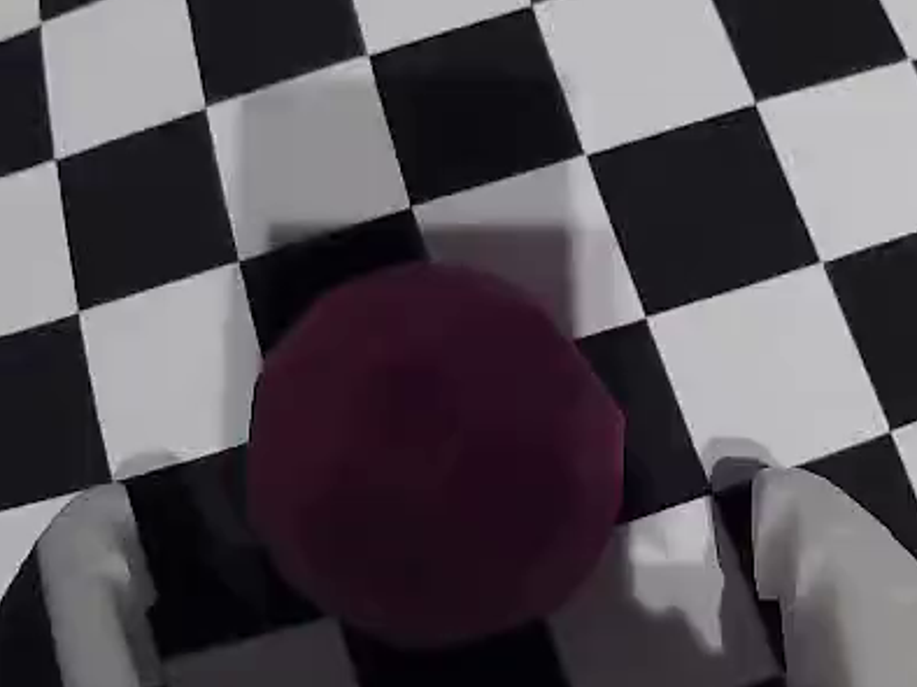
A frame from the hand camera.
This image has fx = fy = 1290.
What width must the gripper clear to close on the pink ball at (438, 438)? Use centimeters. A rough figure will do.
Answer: Approximately 3cm
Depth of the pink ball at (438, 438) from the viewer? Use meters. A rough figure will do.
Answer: Approximately 0.10m
